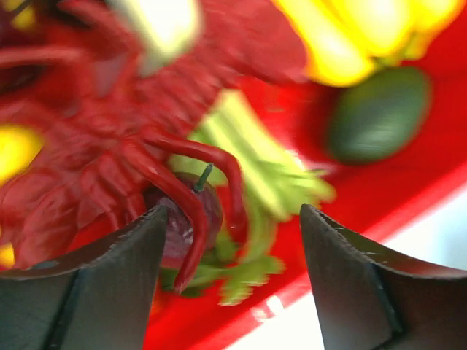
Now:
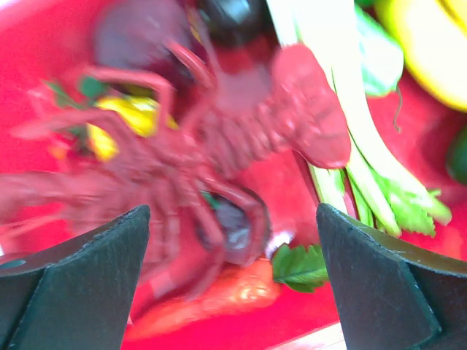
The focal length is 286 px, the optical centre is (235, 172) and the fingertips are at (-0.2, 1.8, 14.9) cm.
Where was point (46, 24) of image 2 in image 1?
out of view
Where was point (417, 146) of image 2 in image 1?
[300, 126]
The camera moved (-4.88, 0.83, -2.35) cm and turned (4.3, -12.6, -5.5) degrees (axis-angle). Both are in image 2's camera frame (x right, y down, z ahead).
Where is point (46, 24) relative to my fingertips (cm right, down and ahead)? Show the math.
In image 1: out of view, so can't triangulate
Depth: about 20.1 cm
Right of the camera = (x - centre x) * depth / focal length = (46 - 235) * 20.1 / 286 = -13.3 cm
Down from the camera = (y - centre y) * depth / focal length = (24 - 172) * 20.1 / 286 = -10.4 cm
From the fingertips = (right, down, depth) - fingertips = (-13.3, -10.4, 20.1) - (-0.2, 1.8, 14.9) = (-13.1, -12.2, 5.2) cm
Is that point where the fingertips would close? no
